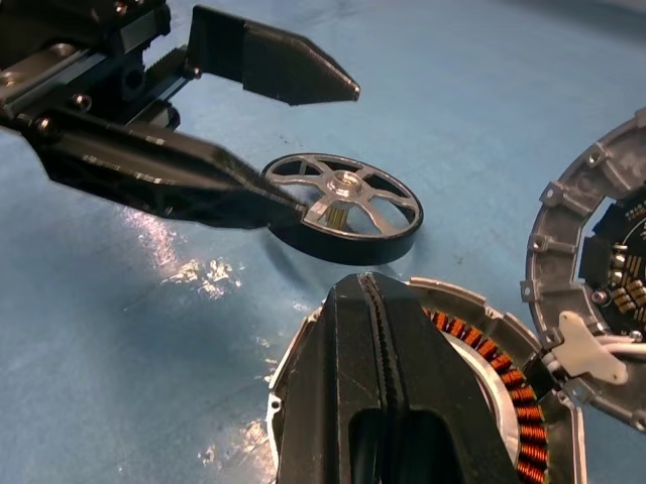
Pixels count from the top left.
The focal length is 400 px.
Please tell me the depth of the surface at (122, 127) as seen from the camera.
4.4 inches.
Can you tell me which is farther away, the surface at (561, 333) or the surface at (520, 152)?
The surface at (520, 152).
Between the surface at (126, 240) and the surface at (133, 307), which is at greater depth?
The surface at (126, 240).
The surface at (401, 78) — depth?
13.7 inches.
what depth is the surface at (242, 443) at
5.7 inches.
